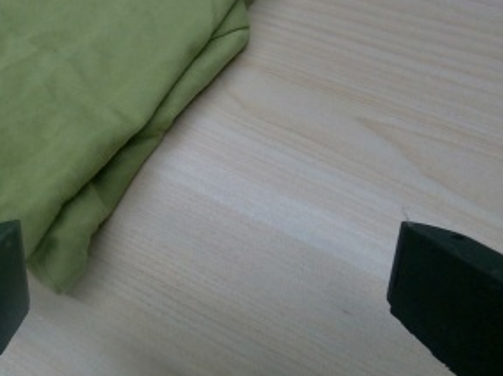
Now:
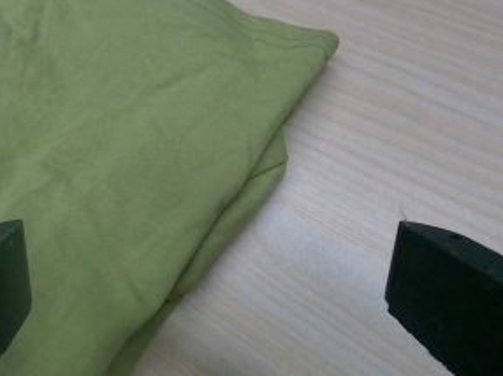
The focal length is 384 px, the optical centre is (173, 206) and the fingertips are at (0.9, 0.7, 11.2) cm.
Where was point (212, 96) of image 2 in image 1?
out of view
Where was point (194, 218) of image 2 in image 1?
[168, 58]
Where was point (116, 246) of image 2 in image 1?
[101, 90]
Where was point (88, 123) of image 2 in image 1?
[70, 13]
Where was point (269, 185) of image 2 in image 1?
[236, 45]
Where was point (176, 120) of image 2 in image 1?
out of view
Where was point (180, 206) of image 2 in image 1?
[155, 54]
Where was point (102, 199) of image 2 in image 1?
[86, 58]
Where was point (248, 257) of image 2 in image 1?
[221, 106]
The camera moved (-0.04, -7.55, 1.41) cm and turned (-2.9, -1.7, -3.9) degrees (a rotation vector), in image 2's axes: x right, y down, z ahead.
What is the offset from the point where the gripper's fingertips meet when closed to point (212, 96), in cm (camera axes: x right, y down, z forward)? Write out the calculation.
In image 1: out of view, so can't triangulate
Depth ~ 17.4 cm
Right of the camera = (x - centre x) * depth / focal length = (212 - 173) * 17.4 / 384 = 1.8 cm
Down from the camera = (y - centre y) * depth / focal length = (96 - 206) * 17.4 / 384 = -5.0 cm
Offset = (right, down, depth) - fingertips = (1.8, -5.0, 17.4) - (0.9, 0.7, 11.2) = (0.9, -5.7, 6.2) cm
Between the fingers? no
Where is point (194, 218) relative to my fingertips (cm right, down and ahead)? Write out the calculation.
In image 1: (168, 58)
Lens distortion: small
Without the rotation = (168, 58) rotated by (2.9, 1.7, 3.9) degrees = (190, 36)
Disparity in y = 36 - 218 = -182 px
Pixels from centre = 36 - 206 = -170 px
Depth = (focal length * move down - pixels from centre * move ahead) / disparity = (384 * (-7.55) - (-170) * 1.41) / (-182) = (-2899.2 - (-239.7)) / (-182) = -2659.5 / (-182) = 14.6 cm
Right of the camera = (x - centre x) * depth / focal length = (194 - 173) * 14.6 / 384 = 0.8 cm
Down from the camera = (y - centre y) * depth / focal length = (218 - 206) * 14.6 / 384 = 0.5 cm
Offset = (right, down, depth) - fingertips = (0.8, 0.5, 14.6) - (0.9, 0.7, 11.2) = (-0.1, -0.2, 3.4) cm
Between the fingers? no
